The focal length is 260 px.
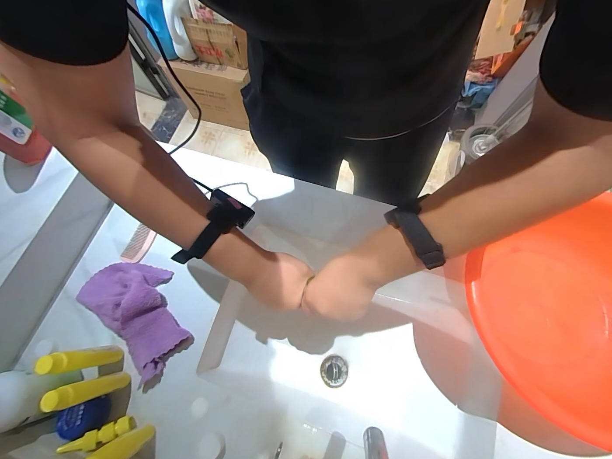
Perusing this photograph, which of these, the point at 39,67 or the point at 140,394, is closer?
the point at 39,67

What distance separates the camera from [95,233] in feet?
1.933

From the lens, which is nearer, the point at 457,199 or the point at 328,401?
the point at 457,199

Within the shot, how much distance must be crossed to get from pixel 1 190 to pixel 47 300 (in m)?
0.233

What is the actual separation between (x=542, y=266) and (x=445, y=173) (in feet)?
3.289

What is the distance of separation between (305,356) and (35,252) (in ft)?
1.905

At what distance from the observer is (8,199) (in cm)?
51.1

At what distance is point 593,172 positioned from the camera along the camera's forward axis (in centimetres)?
21.3

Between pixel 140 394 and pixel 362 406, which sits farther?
pixel 362 406

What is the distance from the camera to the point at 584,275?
488mm

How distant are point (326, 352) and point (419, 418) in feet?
0.722

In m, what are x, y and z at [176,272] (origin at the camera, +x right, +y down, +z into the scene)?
(-0.273, 0.091, 0.548)

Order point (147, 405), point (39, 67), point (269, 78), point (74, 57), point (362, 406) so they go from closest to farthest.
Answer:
point (39, 67) → point (74, 57) → point (269, 78) → point (147, 405) → point (362, 406)

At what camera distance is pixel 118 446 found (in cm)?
39.3

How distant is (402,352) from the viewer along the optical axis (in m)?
0.588

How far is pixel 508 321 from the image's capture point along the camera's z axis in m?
0.502

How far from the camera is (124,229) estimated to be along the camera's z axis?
0.581m

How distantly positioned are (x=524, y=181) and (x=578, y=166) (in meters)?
0.035

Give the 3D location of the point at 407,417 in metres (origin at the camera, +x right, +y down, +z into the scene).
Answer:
(0.204, 0.380, 0.525)

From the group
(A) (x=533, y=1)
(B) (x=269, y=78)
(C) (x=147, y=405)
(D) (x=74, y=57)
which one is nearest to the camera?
(D) (x=74, y=57)

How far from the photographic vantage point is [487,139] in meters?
1.233

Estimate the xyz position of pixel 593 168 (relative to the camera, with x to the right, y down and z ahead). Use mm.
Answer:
(234, -50, 212)

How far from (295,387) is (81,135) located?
1.908ft
